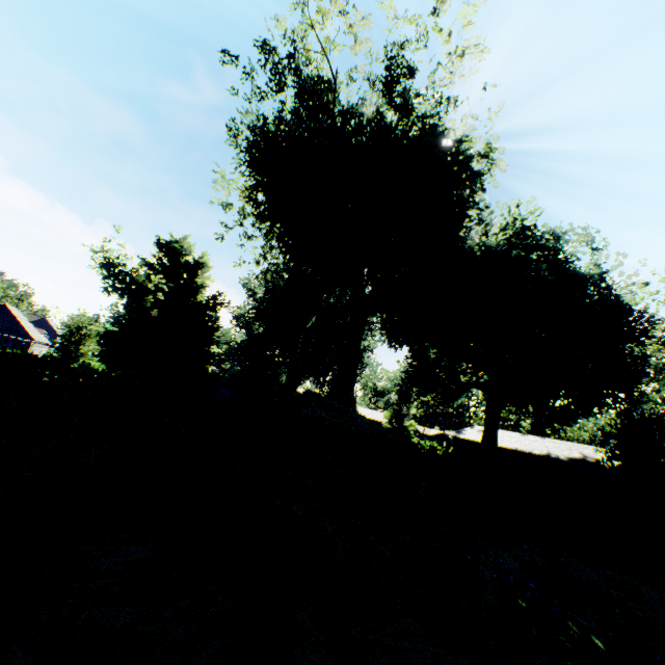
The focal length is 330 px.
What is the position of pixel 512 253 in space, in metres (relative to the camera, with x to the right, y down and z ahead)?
(15.94, -7.03, 29.41)

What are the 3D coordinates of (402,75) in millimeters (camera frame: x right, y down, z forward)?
(3281, -12031, 15555)

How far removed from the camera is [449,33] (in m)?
15.5

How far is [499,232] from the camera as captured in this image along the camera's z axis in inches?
1125

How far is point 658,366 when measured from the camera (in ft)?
105

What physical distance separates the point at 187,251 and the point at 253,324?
17589 mm

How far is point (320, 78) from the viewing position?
666 inches

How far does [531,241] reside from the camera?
27047mm

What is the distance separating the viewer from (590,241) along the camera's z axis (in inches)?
1184

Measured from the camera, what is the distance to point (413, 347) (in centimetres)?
4341

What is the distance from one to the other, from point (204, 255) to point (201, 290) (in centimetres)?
577

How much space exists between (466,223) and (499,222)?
279 cm

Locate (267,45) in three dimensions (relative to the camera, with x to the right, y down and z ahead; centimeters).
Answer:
(-302, -1338, 1548)

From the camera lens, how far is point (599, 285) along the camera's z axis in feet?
94.2

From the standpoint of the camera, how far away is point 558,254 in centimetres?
2553
